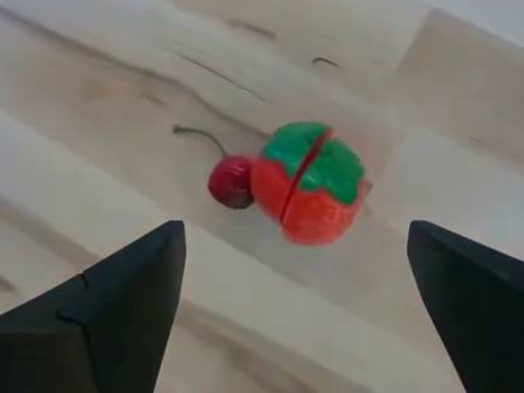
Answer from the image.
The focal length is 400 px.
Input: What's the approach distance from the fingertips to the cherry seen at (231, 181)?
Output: 6.4 cm
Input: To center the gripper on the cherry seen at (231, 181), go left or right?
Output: left
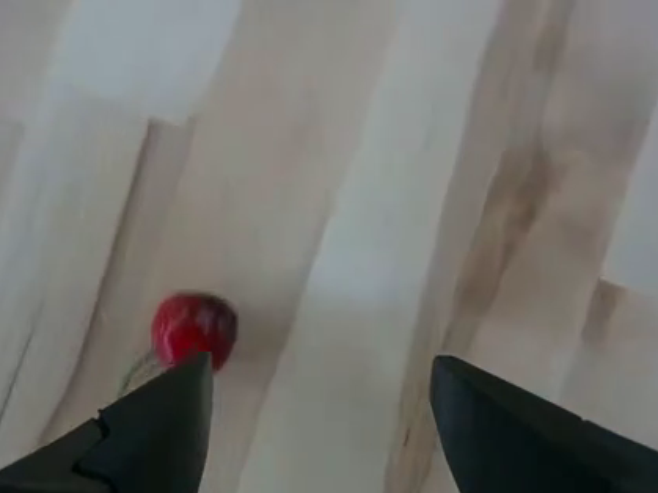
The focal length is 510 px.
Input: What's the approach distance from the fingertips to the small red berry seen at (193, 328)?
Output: 2.4 cm
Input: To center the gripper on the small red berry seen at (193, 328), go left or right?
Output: left
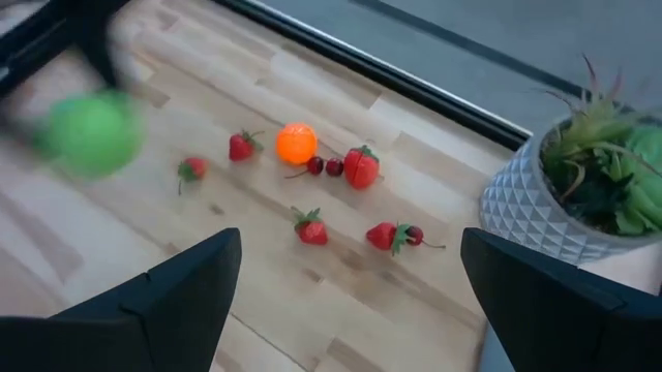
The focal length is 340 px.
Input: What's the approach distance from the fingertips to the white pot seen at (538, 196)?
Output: 17.5 cm
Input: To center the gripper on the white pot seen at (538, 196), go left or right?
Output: right
